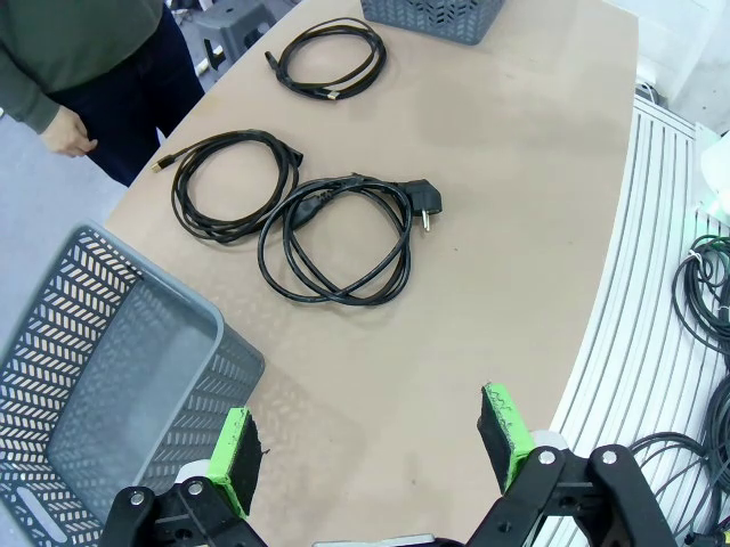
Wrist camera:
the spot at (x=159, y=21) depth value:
68.7cm
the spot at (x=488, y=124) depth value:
48.4cm
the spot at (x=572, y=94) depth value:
49.5cm
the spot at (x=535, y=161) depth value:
45.8cm
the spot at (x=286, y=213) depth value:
44.4cm
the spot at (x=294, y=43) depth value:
56.3cm
